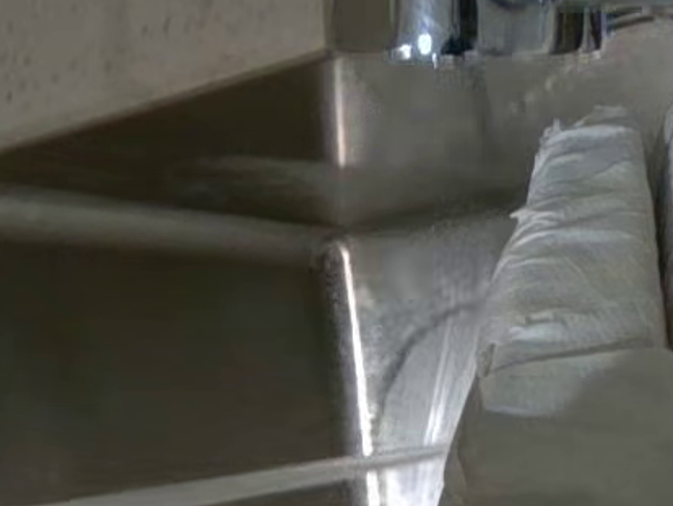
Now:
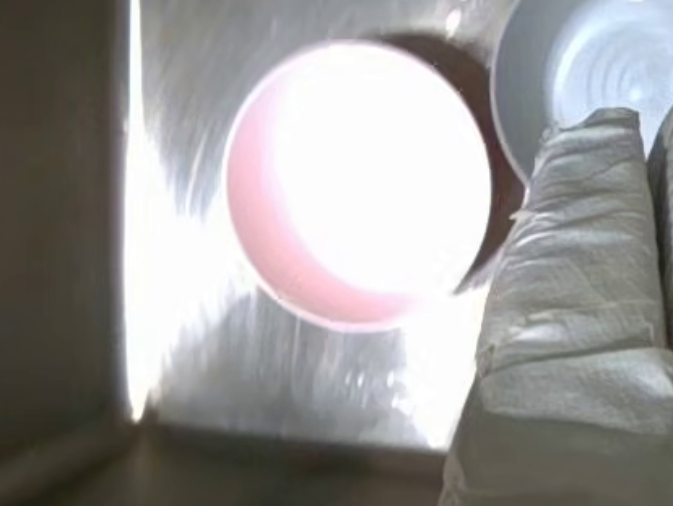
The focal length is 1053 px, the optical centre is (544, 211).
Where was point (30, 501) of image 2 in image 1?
out of view
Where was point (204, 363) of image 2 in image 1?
out of view
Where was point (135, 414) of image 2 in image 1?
out of view
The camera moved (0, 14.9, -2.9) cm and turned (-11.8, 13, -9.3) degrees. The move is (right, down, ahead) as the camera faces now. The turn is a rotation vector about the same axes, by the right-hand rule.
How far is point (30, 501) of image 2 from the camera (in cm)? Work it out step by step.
Match in image 1: out of view, so can't triangulate
Depth ~ 45.4 cm
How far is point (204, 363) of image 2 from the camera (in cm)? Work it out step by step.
Match in image 1: out of view, so can't triangulate
Depth ~ 51.4 cm
